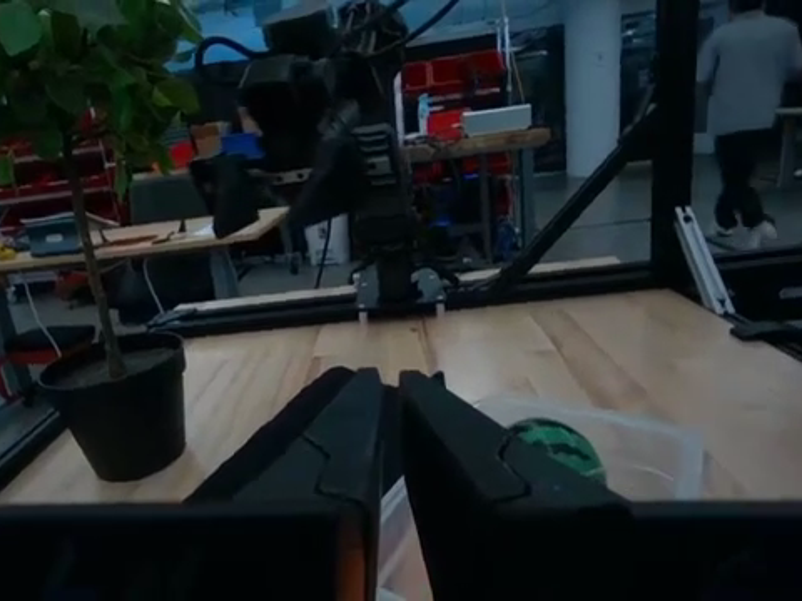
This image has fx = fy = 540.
How far am I from the plant pot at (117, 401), measured at the fingertips? roughly 38.8 cm
